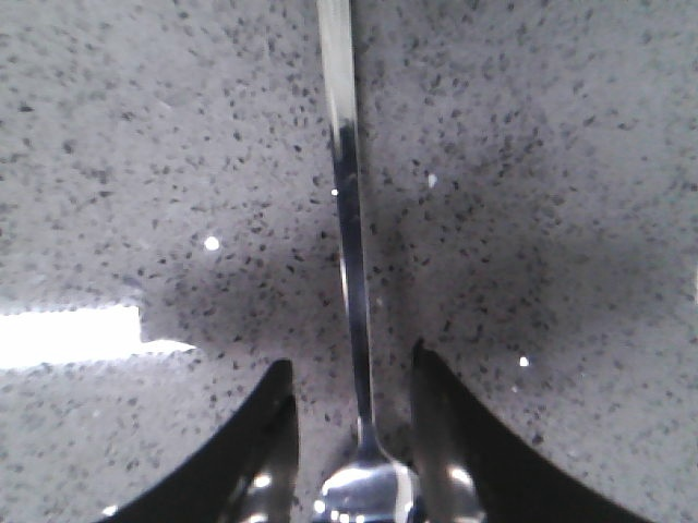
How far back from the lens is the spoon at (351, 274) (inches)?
That's 5.9 inches.

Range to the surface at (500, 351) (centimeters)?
It's 15.8 centimeters away.

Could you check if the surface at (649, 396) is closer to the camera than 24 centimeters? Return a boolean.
true

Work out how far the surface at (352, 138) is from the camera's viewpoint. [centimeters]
Looks like 14.6 centimeters.

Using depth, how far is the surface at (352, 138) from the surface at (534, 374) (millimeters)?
Close to 87 millimeters.

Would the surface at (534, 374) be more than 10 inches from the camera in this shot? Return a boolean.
false

